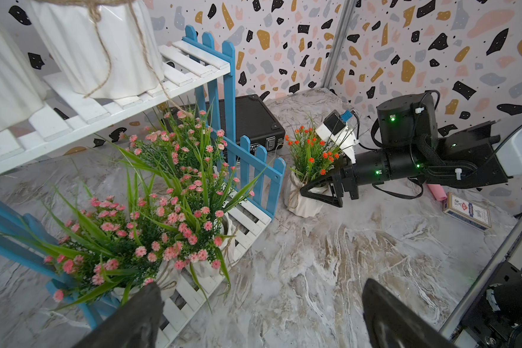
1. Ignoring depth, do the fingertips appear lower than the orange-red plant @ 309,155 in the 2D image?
yep
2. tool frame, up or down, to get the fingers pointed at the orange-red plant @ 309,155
down
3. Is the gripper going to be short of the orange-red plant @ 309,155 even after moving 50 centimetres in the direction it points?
nope
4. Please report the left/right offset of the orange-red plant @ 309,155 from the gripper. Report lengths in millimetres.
right by 89 millimetres
